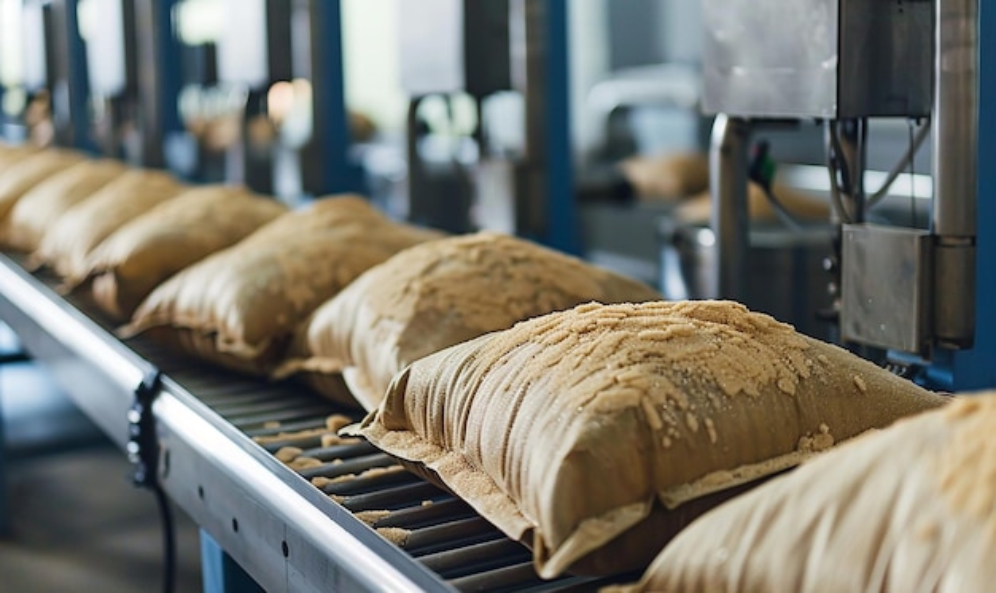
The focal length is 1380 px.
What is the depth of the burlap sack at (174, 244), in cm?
251.4
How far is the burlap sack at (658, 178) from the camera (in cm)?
514.8
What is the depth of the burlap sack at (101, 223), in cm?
299.6
